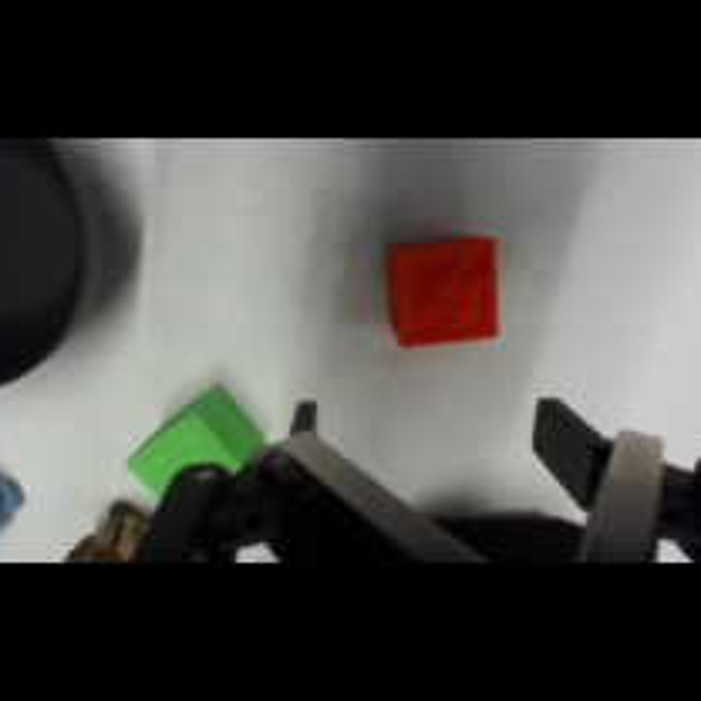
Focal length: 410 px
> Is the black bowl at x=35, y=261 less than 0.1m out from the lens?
No.
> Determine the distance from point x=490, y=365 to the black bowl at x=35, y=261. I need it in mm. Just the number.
308
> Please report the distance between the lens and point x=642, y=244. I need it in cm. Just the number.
26.7
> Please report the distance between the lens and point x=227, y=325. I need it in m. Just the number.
0.274
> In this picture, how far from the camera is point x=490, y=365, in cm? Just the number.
28.3
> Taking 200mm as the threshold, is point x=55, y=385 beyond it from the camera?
Yes.
